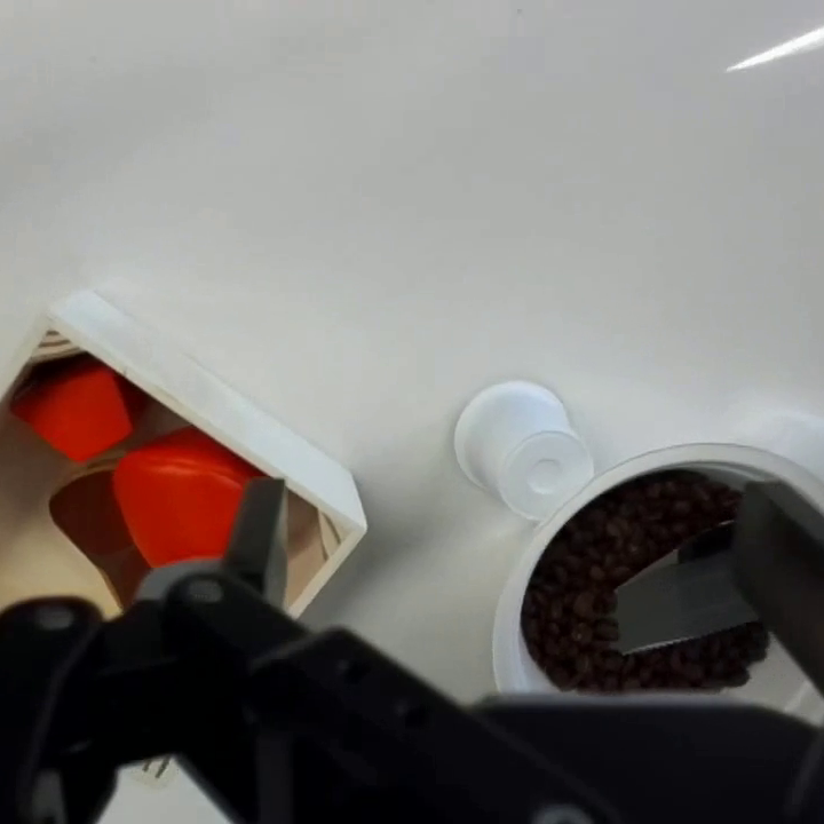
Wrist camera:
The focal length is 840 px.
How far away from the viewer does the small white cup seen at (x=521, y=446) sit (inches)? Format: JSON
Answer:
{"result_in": 12.3}
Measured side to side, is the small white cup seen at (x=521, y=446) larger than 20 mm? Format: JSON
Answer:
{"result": true}
